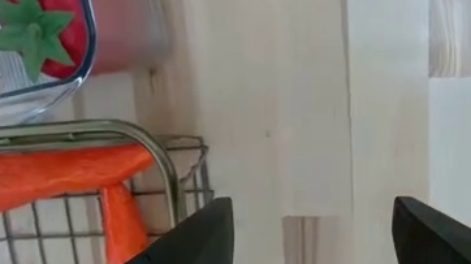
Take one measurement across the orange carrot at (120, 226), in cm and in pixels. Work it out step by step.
Real size ≈ 2.3 cm
Opposite edges: (105, 228), (144, 225)
Apparent size = √((144 - 105)² + (228 - 225)²) = 39 px
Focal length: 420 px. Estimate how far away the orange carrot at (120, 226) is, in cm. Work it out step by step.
Depth = focal length · real size / apparent size = 420 · 2.3 / 39 = 24.8 cm
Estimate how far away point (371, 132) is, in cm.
24.4
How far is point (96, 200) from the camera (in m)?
0.280
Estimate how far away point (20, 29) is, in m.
0.199
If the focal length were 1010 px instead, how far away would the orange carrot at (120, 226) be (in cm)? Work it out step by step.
Depth = focal length · real size / apparent size = 1010 · 2.3 / 39 = 59.6 cm
